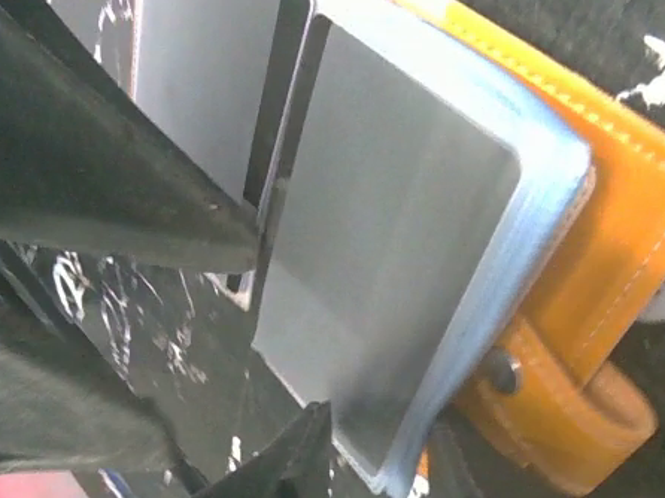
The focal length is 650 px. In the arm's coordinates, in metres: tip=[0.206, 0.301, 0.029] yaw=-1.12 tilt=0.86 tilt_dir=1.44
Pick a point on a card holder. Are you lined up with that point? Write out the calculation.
Card holder: pixel (568, 422)
Where the gripper would land if it went straight down: (379, 414)
Error right in the picture ≈ 0.045 m
Error up in the picture ≈ 0.018 m
Picture right, in the arm's axes = (cos(yaw), sin(yaw)) = (cos(-1.12), sin(-1.12)) = (0.436, -0.900)
Picture up, in the arm's axes = (-sin(yaw), cos(yaw)) = (0.900, 0.436)
Move = error right × picture right + error up × picture up = 0.045 × (0.436, -0.900) + 0.018 × (0.900, 0.436) = (0.036, -0.033) m
New position = tip + move = (0.206, 0.301) + (0.036, -0.033) = (0.242, 0.268) m
Length of the move = √(0.036² + (-0.033)²) = 0.049 m
Lined up (within 0.02 m)? 0.049 ≥ 0.02, so no
